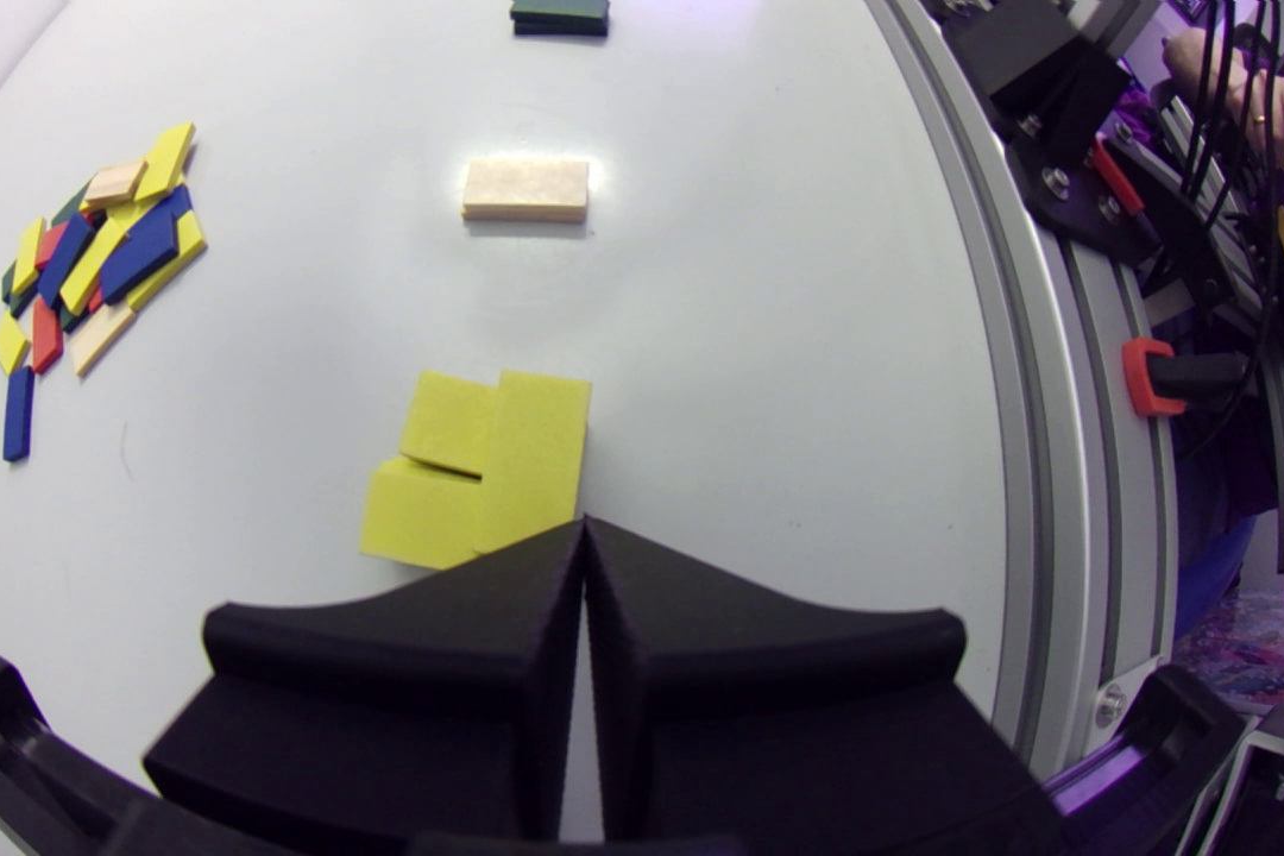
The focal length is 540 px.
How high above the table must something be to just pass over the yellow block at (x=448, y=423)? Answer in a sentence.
Its top is 0.022 meters up.
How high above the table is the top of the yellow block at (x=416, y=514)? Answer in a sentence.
It reaches 0.024 meters.
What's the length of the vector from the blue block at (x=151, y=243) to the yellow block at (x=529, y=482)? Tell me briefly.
About 0.180 meters, straight-line.
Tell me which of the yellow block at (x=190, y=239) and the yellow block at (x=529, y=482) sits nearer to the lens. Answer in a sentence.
The yellow block at (x=529, y=482) is the nearer one.
